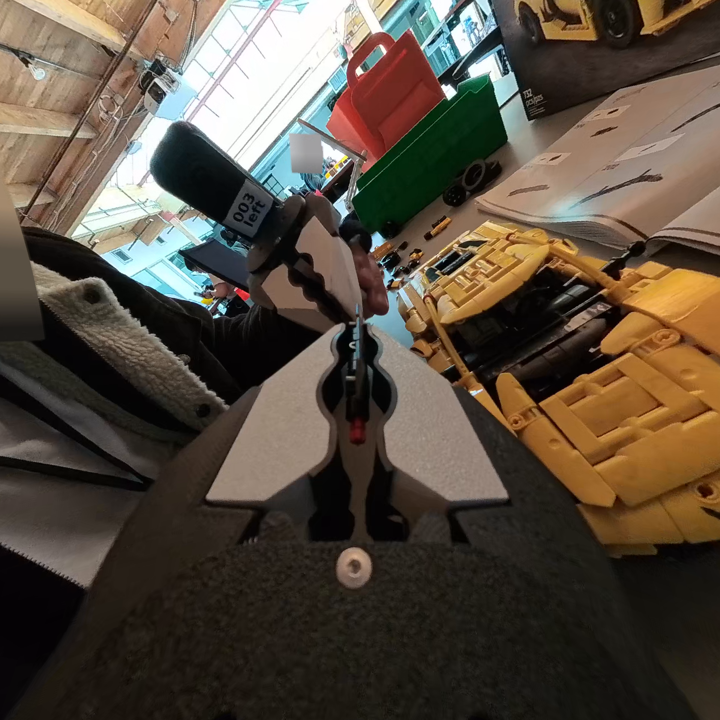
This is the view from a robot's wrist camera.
What's the z-distance of the spot at pixel (105,420) from the camera? (in meters) Number only.

0.29

How far away from the viewer does the spot at pixel (320,3) sit? (in meters) Number only.

4.52

Looking at this photo, is the spot at pixel (17,98) farther from the camera than the spot at pixel (180,442)?

yes

Can you estimate how far the spot at pixel (43,191) is from the spot at pixel (444,147)? (in meters) Number only.

6.24

distance camera the spot at pixel (84,21)
(in meters) Number only.

2.90

What's the length of the vector from the spot at pixel (320,3) to the spot at pixel (180,442)? (in meters) Number only.

6.86

When you look at this picture and think about how far things are from the camera, which would you say is nearer, the spot at pixel (444,147) or the spot at pixel (43,191)?

spot at pixel (444,147)

